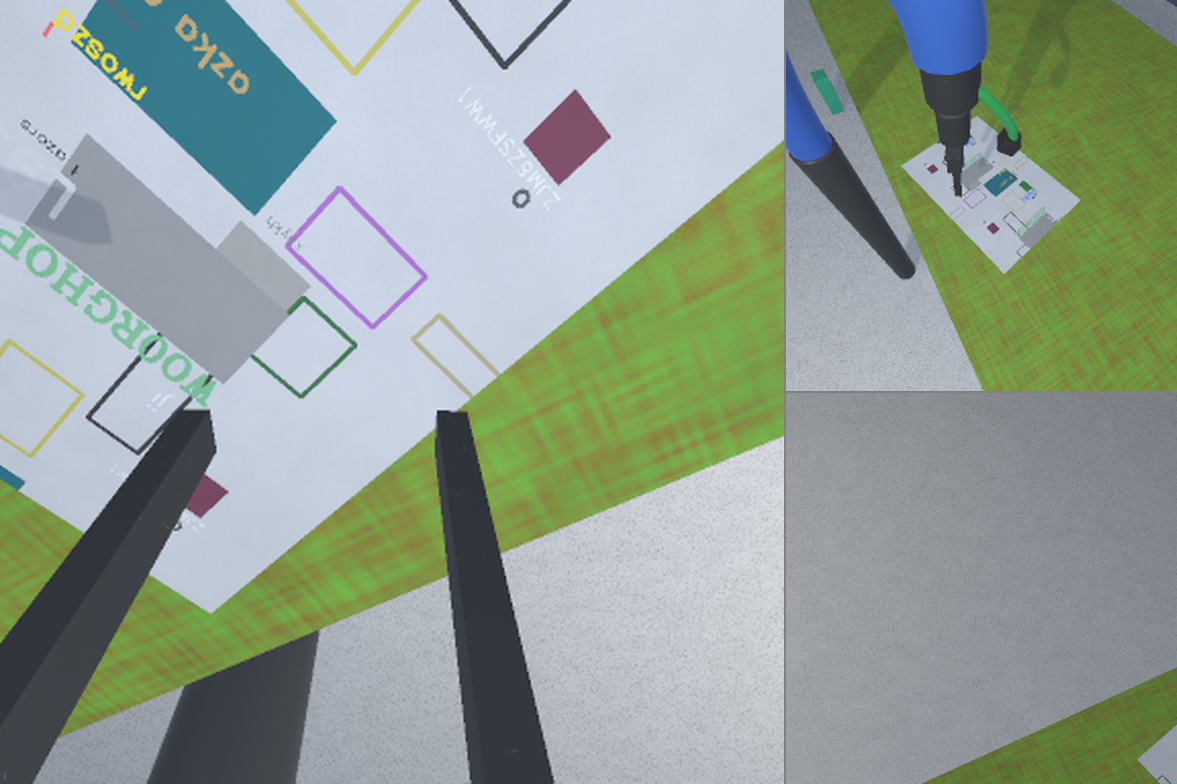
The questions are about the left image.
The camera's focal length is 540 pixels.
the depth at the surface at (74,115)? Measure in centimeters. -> 15.3 cm
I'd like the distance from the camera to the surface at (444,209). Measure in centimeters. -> 16.3 cm
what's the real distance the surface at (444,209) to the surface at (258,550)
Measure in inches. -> 5.9 in
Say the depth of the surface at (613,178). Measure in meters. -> 0.158 m
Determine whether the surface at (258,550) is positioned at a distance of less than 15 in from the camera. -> yep
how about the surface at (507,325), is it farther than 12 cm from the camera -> yep
